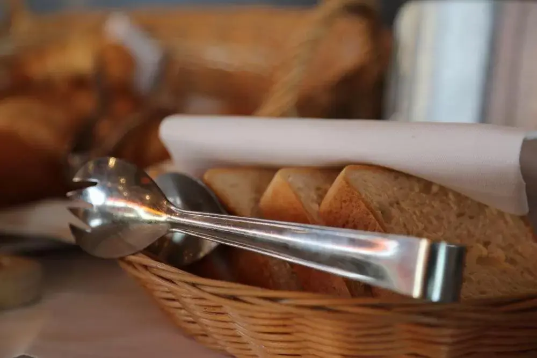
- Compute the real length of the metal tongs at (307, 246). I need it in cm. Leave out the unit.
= 18.5
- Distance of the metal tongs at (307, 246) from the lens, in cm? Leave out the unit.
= 32.6
